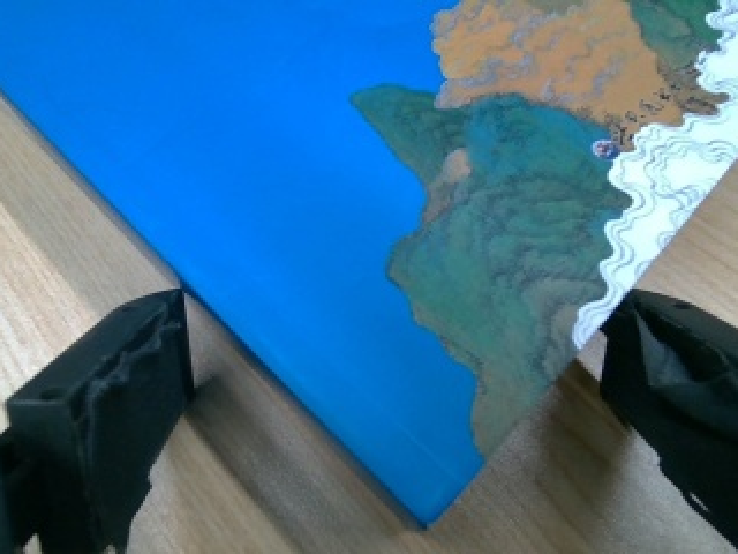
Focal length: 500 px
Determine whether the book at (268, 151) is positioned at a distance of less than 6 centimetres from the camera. No.
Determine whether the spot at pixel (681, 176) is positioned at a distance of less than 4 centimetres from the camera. No.
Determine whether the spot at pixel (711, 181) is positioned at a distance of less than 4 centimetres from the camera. No.
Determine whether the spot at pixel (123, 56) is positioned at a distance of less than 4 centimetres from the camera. No.
